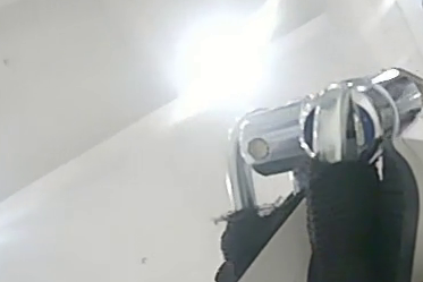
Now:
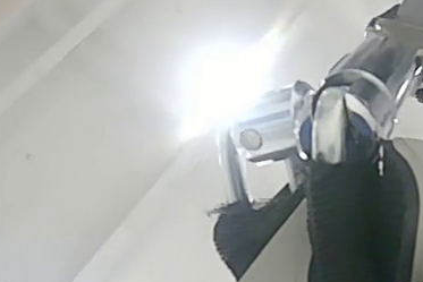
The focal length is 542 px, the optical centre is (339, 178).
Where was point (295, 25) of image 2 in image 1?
[308, 24]
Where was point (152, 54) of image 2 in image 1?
[165, 7]
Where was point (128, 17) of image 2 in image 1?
out of view
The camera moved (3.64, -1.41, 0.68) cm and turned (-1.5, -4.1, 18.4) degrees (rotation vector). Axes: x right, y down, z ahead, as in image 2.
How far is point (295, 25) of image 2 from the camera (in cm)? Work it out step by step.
In image 1: (308, 24)
Lens distortion: small
Without the rotation = (308, 24) rotated by (1.5, 4.1, -18.4) degrees = (297, 21)
Shift in y = 21 − 25 = -4 px, too small to triangulate
Depth by eye ≈ 388.0 cm
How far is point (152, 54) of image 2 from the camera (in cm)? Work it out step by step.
In image 1: (165, 7)
Lens distortion: too large to triangulate
Depth by eye ≈ 347.3 cm
